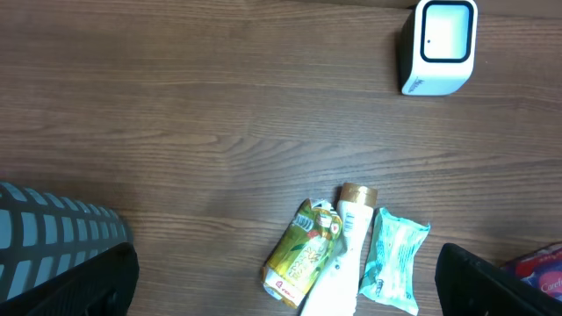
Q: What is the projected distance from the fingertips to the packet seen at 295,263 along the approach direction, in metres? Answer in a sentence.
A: Along where the gripper points, the separation between its tips and the packet seen at 295,263 is 0.194 m.
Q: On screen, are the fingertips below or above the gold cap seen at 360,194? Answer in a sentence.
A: The fingertips appear below the gold cap seen at 360,194 in the shot.
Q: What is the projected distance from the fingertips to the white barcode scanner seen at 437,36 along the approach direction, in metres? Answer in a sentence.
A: Along where the gripper points, the separation between its tips and the white barcode scanner seen at 437,36 is 0.367 m.
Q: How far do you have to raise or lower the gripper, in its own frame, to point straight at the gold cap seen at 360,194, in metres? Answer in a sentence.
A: In the gripper's frame, the vertical correction needed to align with the gold cap seen at 360,194 is 0.135 m down.
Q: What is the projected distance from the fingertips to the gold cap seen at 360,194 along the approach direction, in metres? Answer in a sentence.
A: Along where the gripper points, the separation between its tips and the gold cap seen at 360,194 is 0.246 m.
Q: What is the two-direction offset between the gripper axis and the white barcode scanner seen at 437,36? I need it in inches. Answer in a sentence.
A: The sideways and vertical offset from the gripper's axis to the white barcode scanner seen at 437,36 is 8.7 in to the right and 2.0 in up.
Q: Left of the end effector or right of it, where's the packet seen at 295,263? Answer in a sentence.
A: Relative to my fingers, the packet seen at 295,263 is on my right.
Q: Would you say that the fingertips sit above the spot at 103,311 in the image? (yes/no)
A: Yes.
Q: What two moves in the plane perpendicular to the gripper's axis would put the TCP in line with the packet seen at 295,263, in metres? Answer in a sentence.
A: In the gripper's frame, pointing the fingers straight at the packet seen at 295,263 calls for a shift of 0.017 m to the right and 0.205 m down.
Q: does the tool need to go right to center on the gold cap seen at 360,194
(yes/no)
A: Yes.
